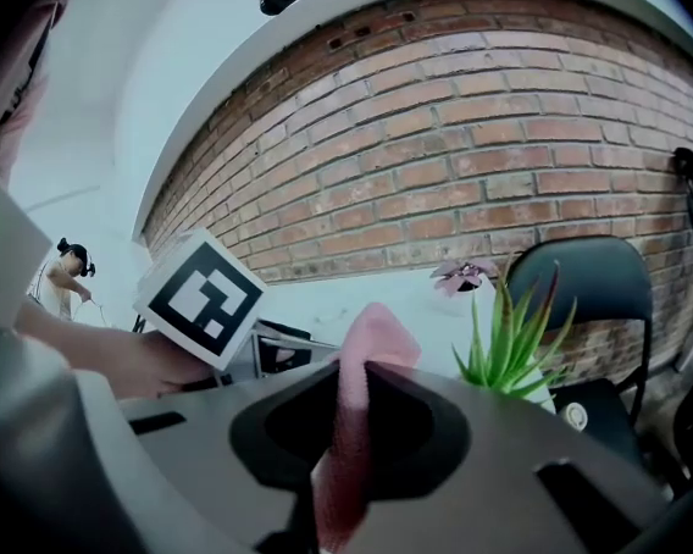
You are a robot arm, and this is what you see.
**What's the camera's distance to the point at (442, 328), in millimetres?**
221 millimetres

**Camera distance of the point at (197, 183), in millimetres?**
641 millimetres

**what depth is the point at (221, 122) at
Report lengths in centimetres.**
47.1 centimetres

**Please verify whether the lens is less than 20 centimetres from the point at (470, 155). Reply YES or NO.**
NO

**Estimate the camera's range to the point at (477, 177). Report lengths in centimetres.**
29.8 centimetres

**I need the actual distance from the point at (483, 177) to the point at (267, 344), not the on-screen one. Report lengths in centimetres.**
45.4 centimetres

